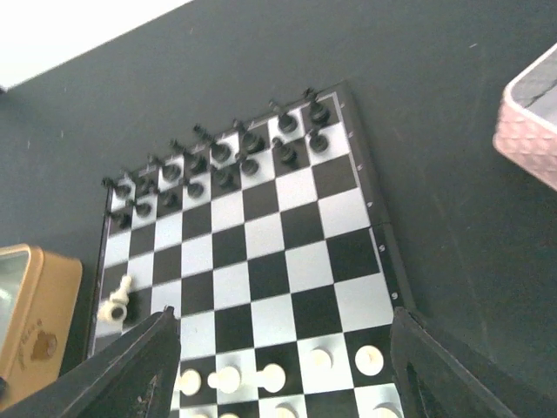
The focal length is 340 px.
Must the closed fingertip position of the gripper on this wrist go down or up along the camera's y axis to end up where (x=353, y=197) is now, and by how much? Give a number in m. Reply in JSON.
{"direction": "up", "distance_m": 0.042}

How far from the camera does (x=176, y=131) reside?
39.1 centimetres

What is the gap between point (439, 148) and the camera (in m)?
0.250

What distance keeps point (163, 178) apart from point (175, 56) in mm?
218

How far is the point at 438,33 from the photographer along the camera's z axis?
0.291 m

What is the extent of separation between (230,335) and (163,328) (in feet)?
0.565

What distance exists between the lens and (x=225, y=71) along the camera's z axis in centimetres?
39.7

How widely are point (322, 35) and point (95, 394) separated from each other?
14.68 inches

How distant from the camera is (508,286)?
19.8 centimetres

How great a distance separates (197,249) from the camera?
0.944 ft

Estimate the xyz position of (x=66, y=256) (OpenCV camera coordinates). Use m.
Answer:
(-0.239, 0.053, 0.387)

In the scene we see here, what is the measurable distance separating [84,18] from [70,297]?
1.613 feet

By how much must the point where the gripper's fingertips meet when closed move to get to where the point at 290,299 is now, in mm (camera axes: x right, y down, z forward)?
(8, 28, 140)

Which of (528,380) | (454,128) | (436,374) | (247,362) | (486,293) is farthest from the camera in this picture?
(454,128)

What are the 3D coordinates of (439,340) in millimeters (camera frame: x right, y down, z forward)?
(34, 27, 70)

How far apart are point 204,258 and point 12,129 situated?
1.805 ft

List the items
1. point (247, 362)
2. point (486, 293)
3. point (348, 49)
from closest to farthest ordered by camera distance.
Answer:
point (486, 293) → point (247, 362) → point (348, 49)

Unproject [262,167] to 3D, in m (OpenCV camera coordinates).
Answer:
(-0.011, -0.036, 0.293)

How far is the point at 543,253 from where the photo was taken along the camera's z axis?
0.198 metres

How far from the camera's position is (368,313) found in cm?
21.0

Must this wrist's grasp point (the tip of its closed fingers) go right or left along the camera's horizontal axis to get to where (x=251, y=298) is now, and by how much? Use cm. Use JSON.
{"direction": "left", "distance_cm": 2.0}

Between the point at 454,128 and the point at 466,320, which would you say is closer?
the point at 466,320

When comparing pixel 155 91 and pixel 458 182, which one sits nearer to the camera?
pixel 458 182

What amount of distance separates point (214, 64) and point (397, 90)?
0.230 metres

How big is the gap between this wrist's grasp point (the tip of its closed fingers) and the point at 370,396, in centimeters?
13.2

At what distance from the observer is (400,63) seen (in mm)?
296

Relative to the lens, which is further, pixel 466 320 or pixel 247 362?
pixel 247 362
